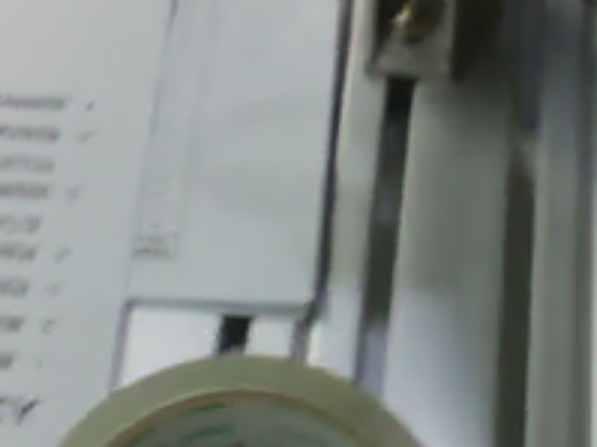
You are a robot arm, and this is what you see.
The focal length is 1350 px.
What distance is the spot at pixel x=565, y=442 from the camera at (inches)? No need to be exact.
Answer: 15 in
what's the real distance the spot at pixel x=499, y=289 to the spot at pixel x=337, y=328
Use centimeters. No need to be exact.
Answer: 5 cm
